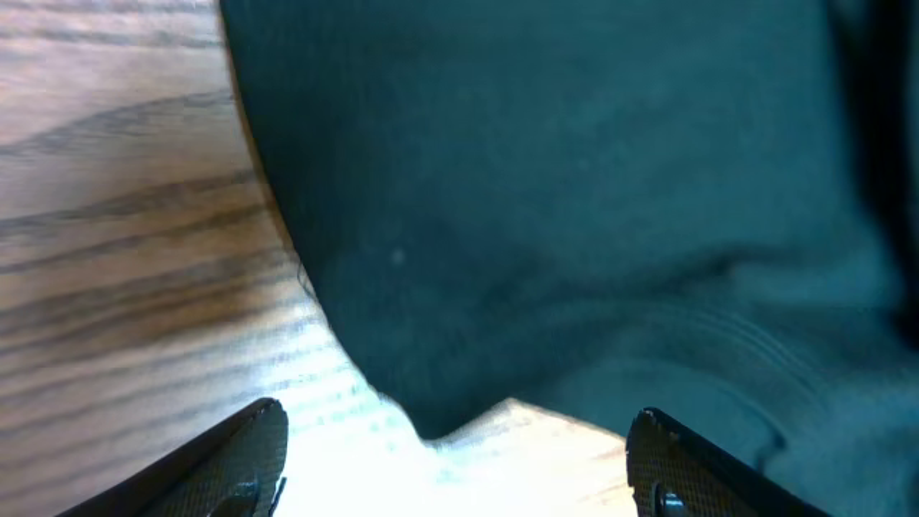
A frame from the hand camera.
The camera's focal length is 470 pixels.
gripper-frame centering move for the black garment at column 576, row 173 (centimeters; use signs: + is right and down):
(+3.6, -3.3)
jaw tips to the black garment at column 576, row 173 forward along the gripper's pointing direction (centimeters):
6.9
